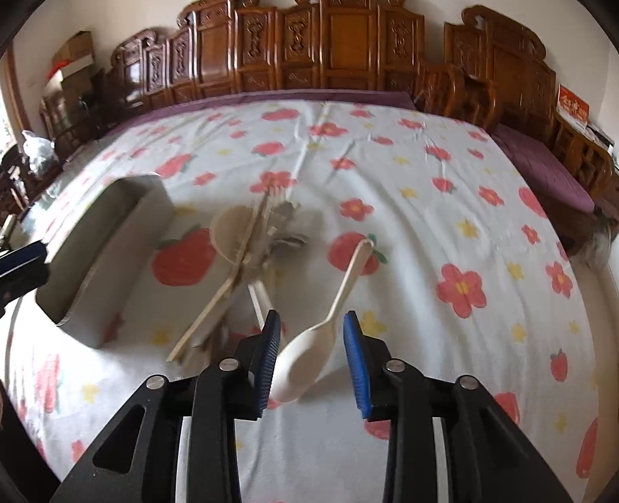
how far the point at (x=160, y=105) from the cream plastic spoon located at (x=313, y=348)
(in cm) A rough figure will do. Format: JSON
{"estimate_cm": 169}
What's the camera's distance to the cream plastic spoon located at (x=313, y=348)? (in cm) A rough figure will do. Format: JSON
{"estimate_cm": 15}
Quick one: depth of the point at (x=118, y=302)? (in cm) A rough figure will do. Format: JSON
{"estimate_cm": 19}
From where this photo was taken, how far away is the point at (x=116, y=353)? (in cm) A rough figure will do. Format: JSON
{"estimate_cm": 16}
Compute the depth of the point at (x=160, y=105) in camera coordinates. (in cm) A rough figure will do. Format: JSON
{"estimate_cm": 115}
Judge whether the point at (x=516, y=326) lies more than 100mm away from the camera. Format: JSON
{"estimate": true}
